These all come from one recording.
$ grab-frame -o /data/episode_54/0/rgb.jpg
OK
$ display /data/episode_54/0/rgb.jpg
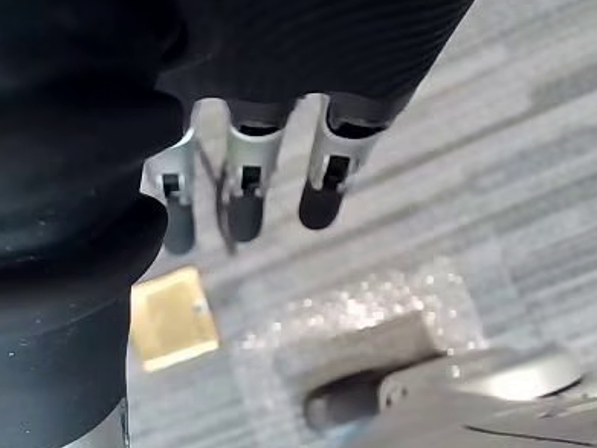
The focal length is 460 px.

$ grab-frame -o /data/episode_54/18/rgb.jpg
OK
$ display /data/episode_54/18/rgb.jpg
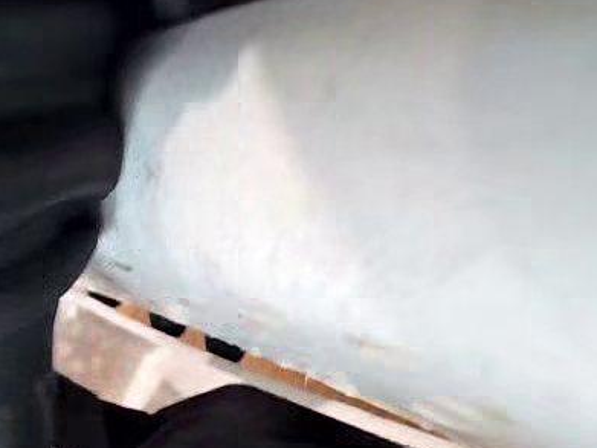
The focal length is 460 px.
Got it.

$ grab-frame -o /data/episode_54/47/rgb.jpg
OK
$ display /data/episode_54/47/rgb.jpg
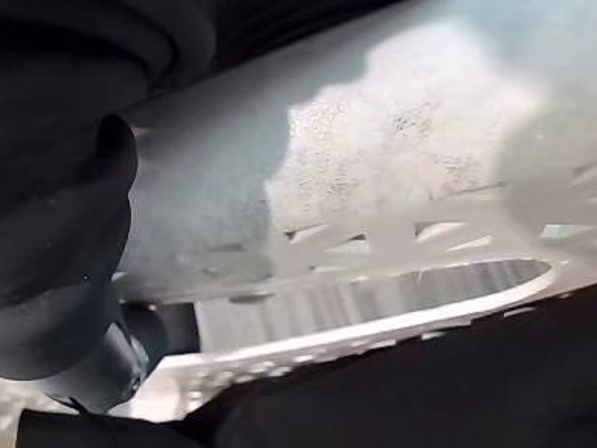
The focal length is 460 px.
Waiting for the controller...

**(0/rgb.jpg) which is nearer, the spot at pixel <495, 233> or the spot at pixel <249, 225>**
In the comparison between the spot at pixel <495, 233> and the spot at pixel <249, 225>, the closer to the camera is the spot at pixel <249, 225>.

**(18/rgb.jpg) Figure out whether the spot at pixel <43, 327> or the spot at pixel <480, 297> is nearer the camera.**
Checking the spot at pixel <480, 297> against the spot at pixel <43, 327>, the one with less depth is the spot at pixel <480, 297>.

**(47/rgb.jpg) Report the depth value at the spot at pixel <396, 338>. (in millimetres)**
The camera is separated from the spot at pixel <396, 338> by 137 mm.

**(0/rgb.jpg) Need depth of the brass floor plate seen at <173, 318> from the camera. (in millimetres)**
The brass floor plate seen at <173, 318> appears at a camera distance of 602 mm.

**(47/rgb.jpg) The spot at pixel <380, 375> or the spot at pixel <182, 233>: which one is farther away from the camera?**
Of the spot at pixel <380, 375> and the spot at pixel <182, 233>, the one sitting further away is the spot at pixel <380, 375>.

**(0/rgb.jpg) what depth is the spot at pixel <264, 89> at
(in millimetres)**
The distance between the lens and the spot at pixel <264, 89> is 86 mm.

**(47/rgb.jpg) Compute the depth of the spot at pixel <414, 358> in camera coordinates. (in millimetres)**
Seen from the camera, the spot at pixel <414, 358> lies at a depth of 136 mm.

